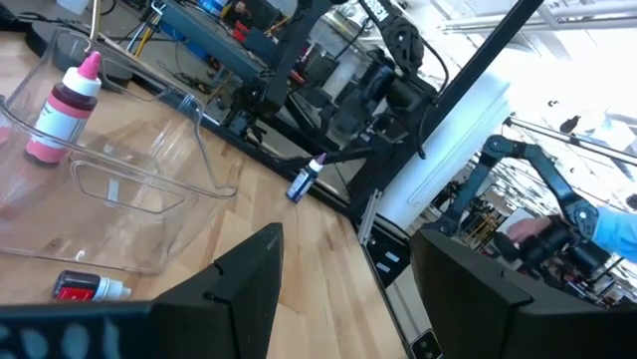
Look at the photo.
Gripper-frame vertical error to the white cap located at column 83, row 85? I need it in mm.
It's 42 mm up.

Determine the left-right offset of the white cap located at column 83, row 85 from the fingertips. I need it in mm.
201 mm left or so.

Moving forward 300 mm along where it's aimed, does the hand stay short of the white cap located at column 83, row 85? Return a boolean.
false

